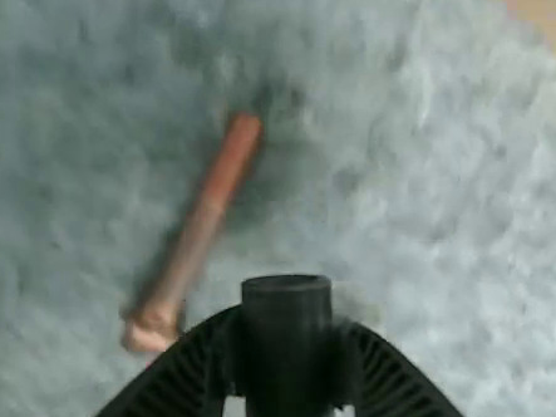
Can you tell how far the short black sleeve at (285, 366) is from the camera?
Roughly 106 mm.
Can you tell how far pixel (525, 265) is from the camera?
Roughly 177 mm.
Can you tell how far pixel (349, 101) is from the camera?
Roughly 176 mm.
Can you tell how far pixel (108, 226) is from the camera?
Roughly 174 mm.
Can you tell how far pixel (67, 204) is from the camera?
Roughly 174 mm.
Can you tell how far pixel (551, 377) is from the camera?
Roughly 177 mm.
